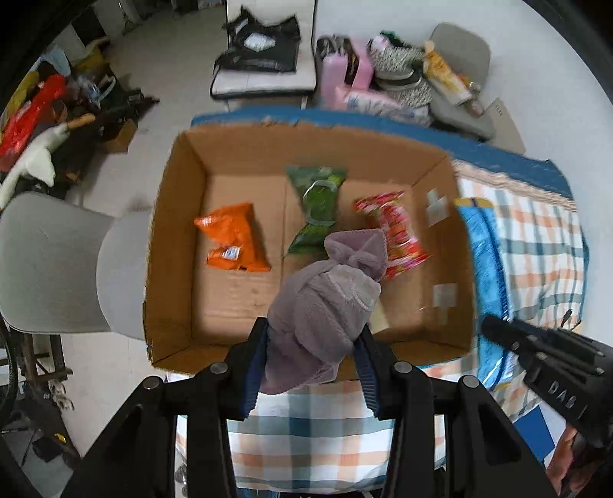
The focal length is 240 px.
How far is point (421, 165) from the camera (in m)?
0.28
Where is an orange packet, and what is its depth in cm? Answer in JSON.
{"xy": [232, 236], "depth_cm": 25.2}
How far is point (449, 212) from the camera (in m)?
0.25
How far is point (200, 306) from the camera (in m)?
0.28
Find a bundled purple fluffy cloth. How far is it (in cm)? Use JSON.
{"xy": [326, 299], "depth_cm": 10.7}
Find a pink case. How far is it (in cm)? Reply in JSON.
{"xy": [333, 75], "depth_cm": 75.7}
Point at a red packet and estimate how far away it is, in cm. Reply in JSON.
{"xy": [398, 233], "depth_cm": 29.0}
